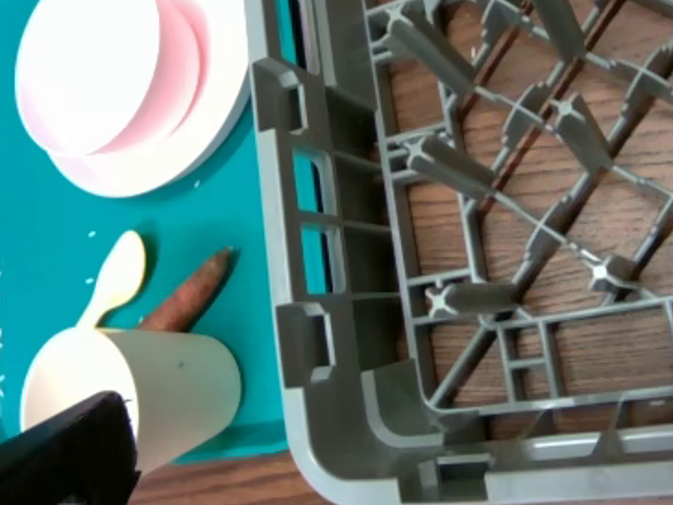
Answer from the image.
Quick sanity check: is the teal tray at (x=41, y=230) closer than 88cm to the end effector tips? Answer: Yes
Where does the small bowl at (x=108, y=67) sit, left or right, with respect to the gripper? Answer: left
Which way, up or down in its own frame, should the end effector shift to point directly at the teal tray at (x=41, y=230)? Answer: down
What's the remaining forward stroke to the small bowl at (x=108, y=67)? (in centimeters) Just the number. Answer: 25.9
